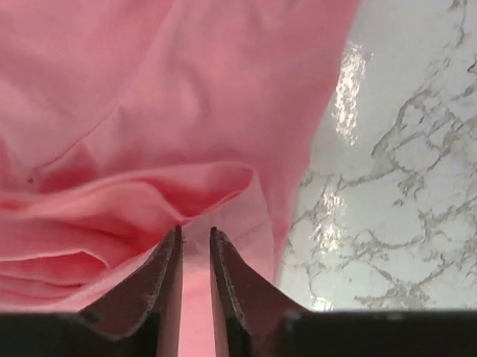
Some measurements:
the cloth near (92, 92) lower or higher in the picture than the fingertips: higher
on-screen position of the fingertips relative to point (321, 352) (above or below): above
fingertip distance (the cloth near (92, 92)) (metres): 0.083
